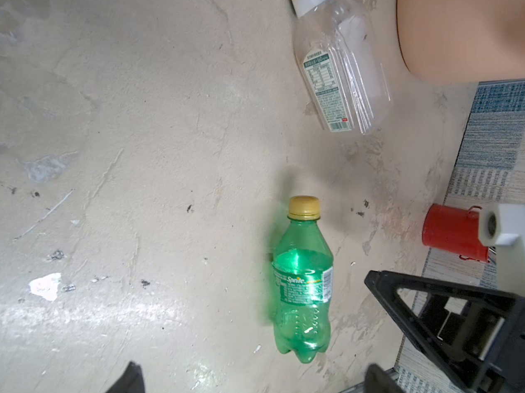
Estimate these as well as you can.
If a divider were set up midway between the red cup and the green plastic bottle at [303, 256], which compartment would the red cup end up in, from the camera's view: left or right? Right.
After a left-right flip of the image, is the red cup to the right or left of the green plastic bottle at [303, 256]? Left.
A robot ignoring depth compares the image sizes of the green plastic bottle at [303, 256] and the red cup. Would it overestimate or underestimate the true size of the green plastic bottle at [303, 256] relative to the red cup? Overestimate.
In a camera coordinate system whose z axis points into the scene, would the green plastic bottle at [303, 256] sit at a higher z than the red cup? No.
